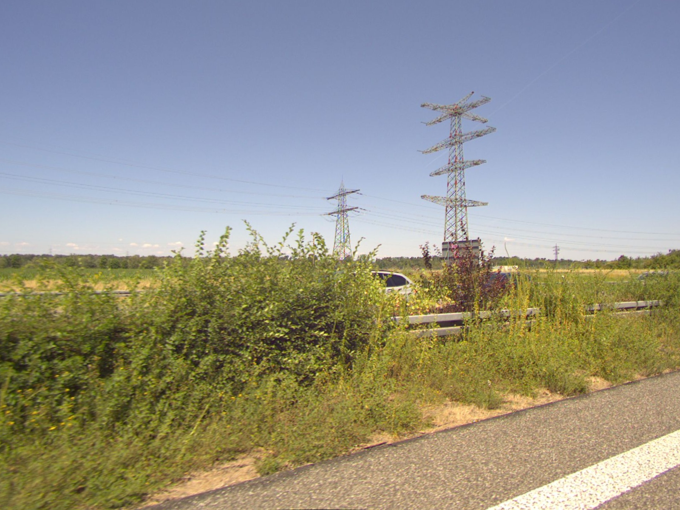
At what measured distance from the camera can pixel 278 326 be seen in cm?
425

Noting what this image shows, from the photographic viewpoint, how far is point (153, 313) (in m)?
4.03

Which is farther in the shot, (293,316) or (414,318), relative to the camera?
(414,318)

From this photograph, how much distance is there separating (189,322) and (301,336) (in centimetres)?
134

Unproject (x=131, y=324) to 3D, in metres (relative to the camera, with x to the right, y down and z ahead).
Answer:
(-1.90, 0.61, 3.73)

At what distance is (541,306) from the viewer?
23.5 feet

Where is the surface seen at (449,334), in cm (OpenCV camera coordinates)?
(172, 120, 662)

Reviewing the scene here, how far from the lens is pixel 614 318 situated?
286 inches

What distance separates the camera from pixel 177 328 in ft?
12.6

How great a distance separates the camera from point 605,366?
571cm

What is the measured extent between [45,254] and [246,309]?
2122 millimetres

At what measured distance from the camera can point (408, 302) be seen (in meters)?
5.86

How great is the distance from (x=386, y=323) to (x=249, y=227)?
81.2 inches

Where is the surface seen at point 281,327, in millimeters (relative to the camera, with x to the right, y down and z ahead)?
(-598, 704, 4239)

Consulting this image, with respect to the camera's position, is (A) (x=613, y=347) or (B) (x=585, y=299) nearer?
(A) (x=613, y=347)

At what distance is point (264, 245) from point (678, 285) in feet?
32.8

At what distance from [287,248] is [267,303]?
1.09 m

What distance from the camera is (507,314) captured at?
6.16 metres

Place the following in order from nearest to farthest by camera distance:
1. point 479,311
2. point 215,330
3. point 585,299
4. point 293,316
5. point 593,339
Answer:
point 215,330, point 293,316, point 479,311, point 593,339, point 585,299

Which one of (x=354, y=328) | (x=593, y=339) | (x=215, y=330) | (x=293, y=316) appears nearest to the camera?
(x=215, y=330)

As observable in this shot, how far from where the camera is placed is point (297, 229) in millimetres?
4649

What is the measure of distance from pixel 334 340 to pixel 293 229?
1.26 m

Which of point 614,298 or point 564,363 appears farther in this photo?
point 614,298
